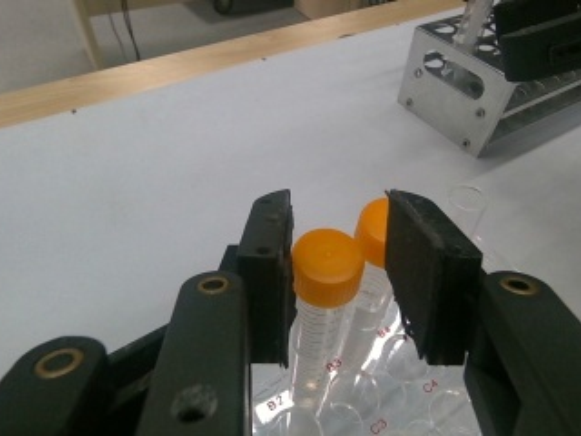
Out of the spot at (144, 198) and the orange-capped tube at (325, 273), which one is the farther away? It would be the spot at (144, 198).
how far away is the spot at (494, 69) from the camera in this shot The camera is 29 centimetres from the spot at (494, 69).
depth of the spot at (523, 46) About 17 centimetres from the camera.
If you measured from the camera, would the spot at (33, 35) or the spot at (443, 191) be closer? The spot at (443, 191) is nearer.
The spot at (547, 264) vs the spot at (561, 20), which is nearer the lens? The spot at (561, 20) is closer to the camera.
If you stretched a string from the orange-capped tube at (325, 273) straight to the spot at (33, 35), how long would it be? About 250 centimetres.
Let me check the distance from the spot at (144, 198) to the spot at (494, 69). Roughly 27 centimetres in a straight line.
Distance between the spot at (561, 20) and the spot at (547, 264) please approx 16 centimetres
